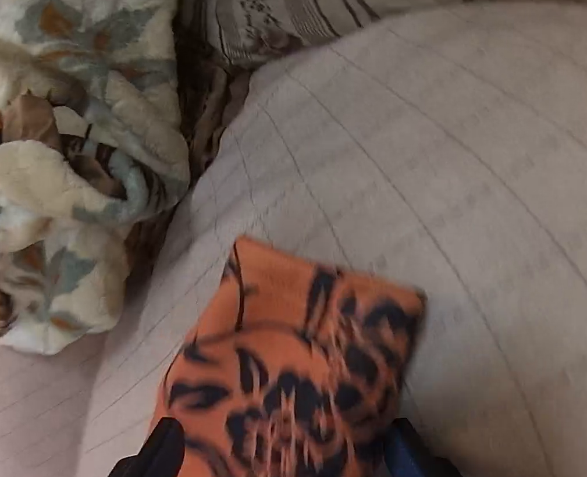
What's the range from the camera to point (x=386, y=366)? Tell me briefly.
Answer: About 101 millimetres from the camera.
Compare the depth of point (x=224, y=141) and point (x=336, y=156); which is closer to the camera? Tell me briefly.
Answer: Should be point (x=336, y=156).
Given point (x=575, y=366) and point (x=418, y=120), return the one farther from the camera. Tell me briefly.
Answer: I'd go with point (x=418, y=120).
